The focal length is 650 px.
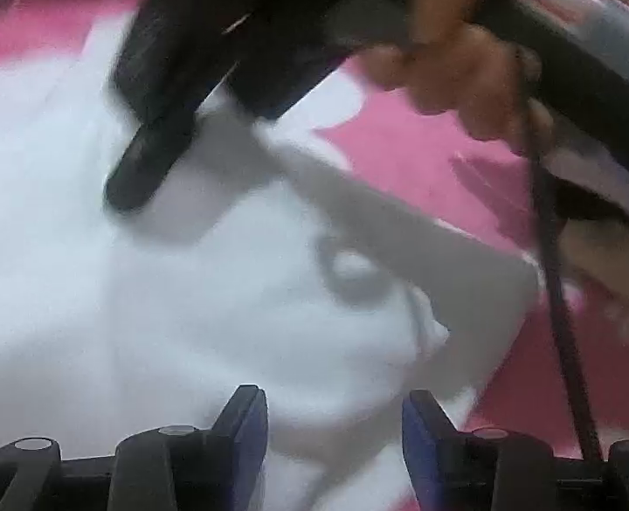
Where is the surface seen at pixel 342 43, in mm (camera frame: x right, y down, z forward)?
(9, -72, 213)

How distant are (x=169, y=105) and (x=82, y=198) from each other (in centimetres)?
11.1

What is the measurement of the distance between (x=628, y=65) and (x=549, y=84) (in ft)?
0.08

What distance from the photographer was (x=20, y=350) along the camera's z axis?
234mm

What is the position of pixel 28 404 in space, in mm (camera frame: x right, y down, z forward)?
(-107, 55, 221)

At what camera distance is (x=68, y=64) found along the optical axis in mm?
400

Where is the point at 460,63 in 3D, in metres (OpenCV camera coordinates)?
(0.043, -0.057, 0.184)

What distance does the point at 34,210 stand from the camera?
0.987ft

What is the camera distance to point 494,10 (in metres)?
0.17

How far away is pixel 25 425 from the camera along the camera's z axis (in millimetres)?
216

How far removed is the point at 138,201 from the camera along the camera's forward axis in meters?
0.26

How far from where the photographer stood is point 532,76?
0.17m

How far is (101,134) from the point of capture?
34.4 centimetres

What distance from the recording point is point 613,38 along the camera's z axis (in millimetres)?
156
